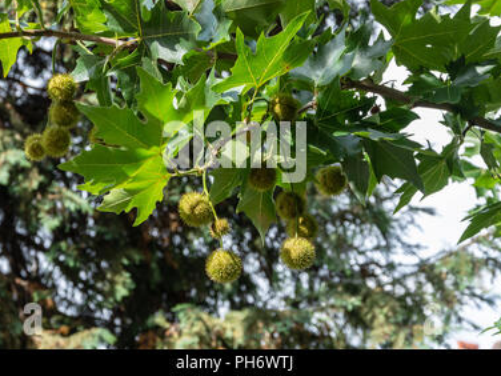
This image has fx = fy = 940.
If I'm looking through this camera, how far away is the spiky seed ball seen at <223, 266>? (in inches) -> 31.5
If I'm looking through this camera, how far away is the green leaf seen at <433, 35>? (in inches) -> 31.5
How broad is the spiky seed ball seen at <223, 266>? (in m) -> 0.031
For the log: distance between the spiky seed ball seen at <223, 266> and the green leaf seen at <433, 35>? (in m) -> 0.267
